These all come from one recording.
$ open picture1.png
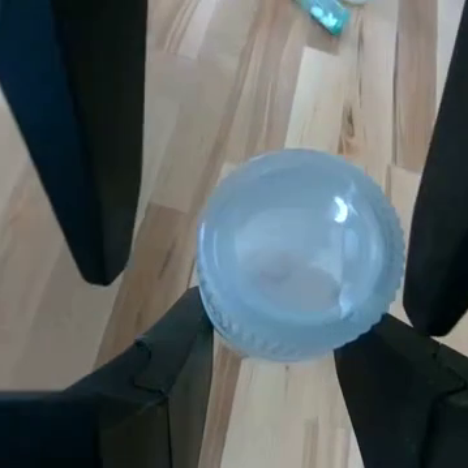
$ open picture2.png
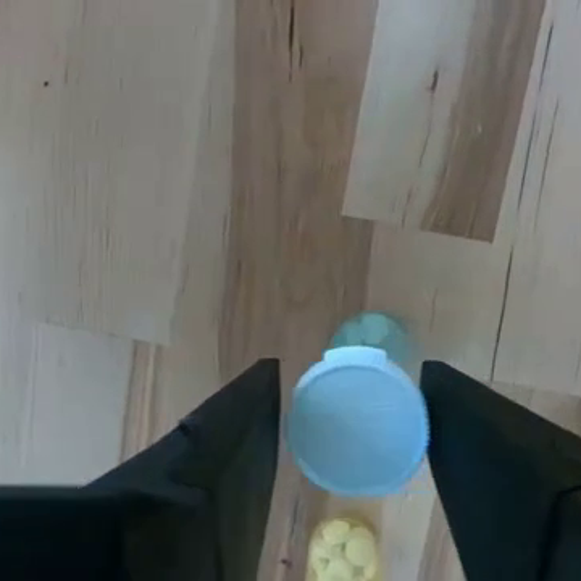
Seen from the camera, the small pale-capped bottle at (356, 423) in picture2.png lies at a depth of 4 in.
